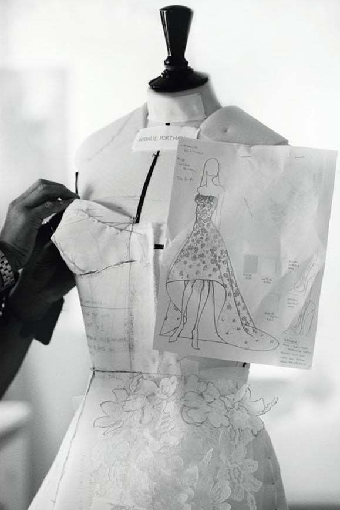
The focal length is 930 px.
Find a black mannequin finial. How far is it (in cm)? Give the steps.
Pixel: (177, 52)
Endpoints: (175, 5), (177, 90)
Apparent size = sqrt((177 - 175)^2 + (90 - 5)^2) = 85 px
Actual size: about 12.2 cm
Distance from the camera = focal length * actual size / apparent size = 930 * 12.2 / 85 = 133.5 cm
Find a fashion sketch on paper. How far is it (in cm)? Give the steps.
Pixel: (209, 281)
Endpoints: (204, 163), (215, 341)
Apparent size = sqrt((215 - 204)^2 + (341 - 163)^2) = 178 px
Actual size: about 25.1 cm
Distance from the camera = focal length * actual size / apparent size = 930 * 25.1 / 178 = 131.1 cm
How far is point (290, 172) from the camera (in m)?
1.297
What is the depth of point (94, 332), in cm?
135.5
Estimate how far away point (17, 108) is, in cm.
150.0
